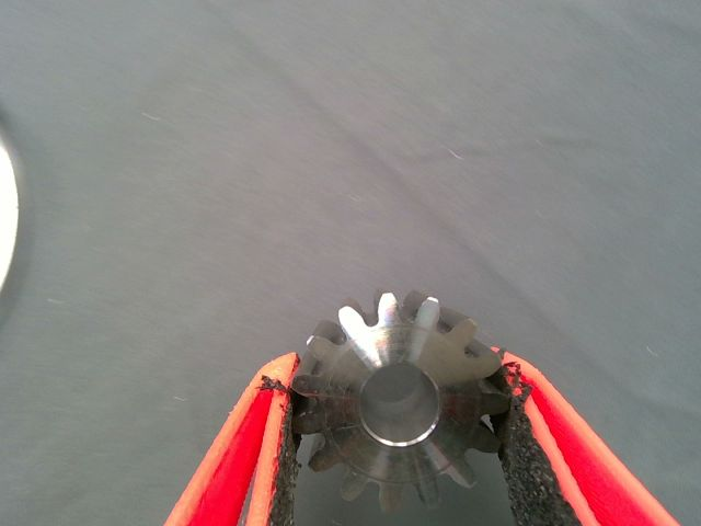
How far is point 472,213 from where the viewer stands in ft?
0.535

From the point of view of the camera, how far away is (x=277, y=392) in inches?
3.01

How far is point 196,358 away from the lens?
15.2cm

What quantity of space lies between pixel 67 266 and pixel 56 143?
48 millimetres

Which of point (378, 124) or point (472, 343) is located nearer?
point (472, 343)

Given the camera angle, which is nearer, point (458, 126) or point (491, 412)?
point (491, 412)

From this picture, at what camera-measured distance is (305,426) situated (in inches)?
3.14

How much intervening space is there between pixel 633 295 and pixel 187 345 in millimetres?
171

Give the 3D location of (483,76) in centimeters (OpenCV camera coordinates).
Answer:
(5.2, -7.4, 17.2)

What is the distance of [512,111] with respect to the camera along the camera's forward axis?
0.170m

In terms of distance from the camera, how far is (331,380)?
3.06 inches

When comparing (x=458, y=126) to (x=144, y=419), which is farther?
(x=458, y=126)

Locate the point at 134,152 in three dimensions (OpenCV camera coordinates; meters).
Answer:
(-0.085, -0.040, 0.159)

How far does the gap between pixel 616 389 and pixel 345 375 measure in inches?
5.19

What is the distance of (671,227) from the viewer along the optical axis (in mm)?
165

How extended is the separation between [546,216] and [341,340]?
0.116 metres

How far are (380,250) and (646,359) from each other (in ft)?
0.365

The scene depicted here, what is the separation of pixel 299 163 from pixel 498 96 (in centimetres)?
8.6

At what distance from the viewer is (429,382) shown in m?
0.077

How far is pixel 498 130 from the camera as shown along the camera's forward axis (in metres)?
0.169

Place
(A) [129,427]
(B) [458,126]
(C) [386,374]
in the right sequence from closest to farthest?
1. (C) [386,374]
2. (A) [129,427]
3. (B) [458,126]

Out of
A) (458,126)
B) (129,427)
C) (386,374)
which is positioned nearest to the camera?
(386,374)

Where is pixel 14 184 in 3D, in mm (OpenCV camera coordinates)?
(-127, -27, 154)
